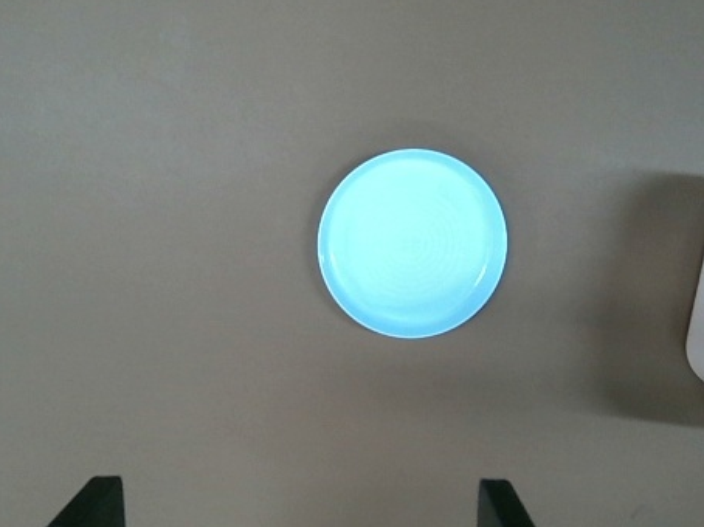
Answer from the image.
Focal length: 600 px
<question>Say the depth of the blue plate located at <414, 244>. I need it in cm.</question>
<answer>60.1 cm.</answer>
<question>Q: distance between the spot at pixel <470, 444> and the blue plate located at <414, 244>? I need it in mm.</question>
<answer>221 mm.</answer>
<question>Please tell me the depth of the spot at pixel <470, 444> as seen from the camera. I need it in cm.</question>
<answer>63.1 cm.</answer>
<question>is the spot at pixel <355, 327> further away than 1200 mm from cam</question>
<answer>No.</answer>
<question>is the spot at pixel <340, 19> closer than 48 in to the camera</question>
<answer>Yes.</answer>
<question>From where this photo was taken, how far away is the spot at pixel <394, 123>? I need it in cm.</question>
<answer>59.6 cm.</answer>
